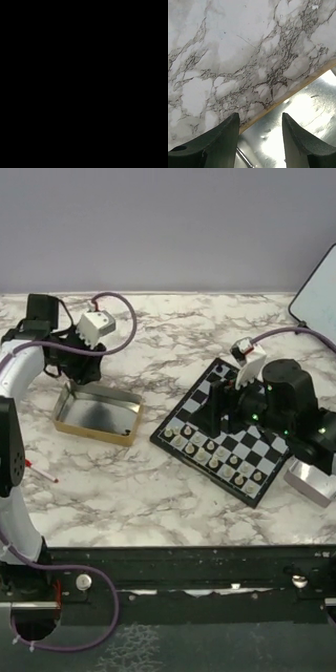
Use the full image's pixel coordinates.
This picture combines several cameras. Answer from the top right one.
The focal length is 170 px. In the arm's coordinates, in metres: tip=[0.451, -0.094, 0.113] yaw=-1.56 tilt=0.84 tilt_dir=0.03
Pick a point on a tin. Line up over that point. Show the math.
Tin: pixel (314, 107)
Going straight down, the gripper lands at: (264, 107)
Gap right in the image: about 0.070 m
Gap up in the image: about -0.001 m
Image right, in the arm's axes = (cos(yaw), sin(yaw)) = (cos(-1.56), sin(-1.56)) = (0.011, -1.000)
Image up, in the arm's axes = (-sin(yaw), cos(yaw)) = (1.000, 0.011)
Move = gap right * image right + gap up * image up = 0.070 * (0.011, -1.000) + (-0.001) * (1.000, 0.011) = (0.000, -0.070) m
New position = tip + move = (0.451, -0.094) + (0.000, -0.070) = (0.451, -0.164) m
Distance to move = sqrt(0.000^2 + (-0.070)^2) = 0.070 m
Lined up before the move (within 0.02 m)? 0.070 >= 0.02, so no
